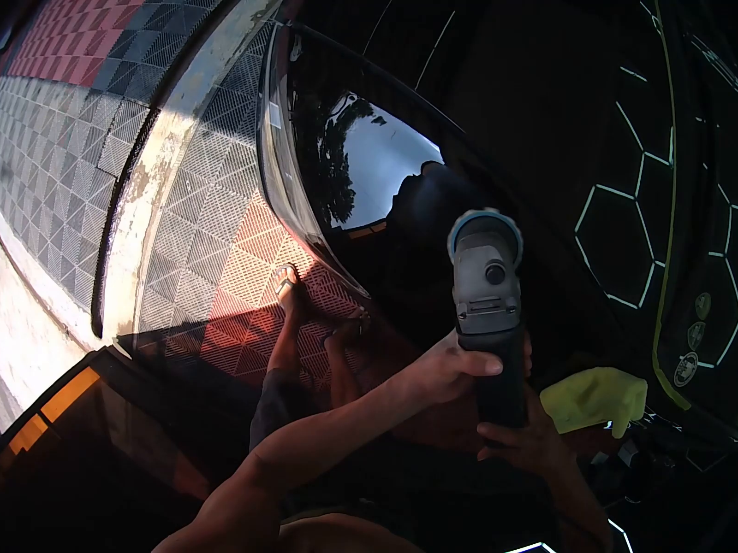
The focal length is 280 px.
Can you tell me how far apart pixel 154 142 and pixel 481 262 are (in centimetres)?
147.4

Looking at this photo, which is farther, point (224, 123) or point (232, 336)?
point (232, 336)

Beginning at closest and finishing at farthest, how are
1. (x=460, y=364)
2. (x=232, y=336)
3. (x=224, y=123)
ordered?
(x=460, y=364)
(x=224, y=123)
(x=232, y=336)

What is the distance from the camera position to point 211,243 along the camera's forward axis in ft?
3.489

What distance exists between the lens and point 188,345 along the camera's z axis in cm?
117.0

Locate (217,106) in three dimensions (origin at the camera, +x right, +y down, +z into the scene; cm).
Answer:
(-66.0, -73.5, 93.4)

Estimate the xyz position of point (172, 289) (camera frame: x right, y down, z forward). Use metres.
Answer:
(-0.926, 0.061, 1.105)

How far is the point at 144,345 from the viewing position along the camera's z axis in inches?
45.74

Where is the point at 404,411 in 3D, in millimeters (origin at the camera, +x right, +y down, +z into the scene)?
(40, 156, 298)

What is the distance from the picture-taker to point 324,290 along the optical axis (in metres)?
1.132

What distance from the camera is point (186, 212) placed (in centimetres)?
103.5

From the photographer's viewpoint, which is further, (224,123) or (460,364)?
(224,123)

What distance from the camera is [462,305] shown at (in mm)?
240

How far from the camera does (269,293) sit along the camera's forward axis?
112.7cm

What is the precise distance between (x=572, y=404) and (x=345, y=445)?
373mm

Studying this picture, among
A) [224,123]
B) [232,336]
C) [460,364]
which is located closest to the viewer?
[460,364]

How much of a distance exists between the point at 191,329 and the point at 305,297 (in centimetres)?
62.7

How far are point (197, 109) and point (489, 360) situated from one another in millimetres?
1417

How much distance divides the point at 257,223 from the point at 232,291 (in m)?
0.320

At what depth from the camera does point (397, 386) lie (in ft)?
0.983

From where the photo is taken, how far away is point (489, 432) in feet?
0.854

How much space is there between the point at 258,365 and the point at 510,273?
1238 mm
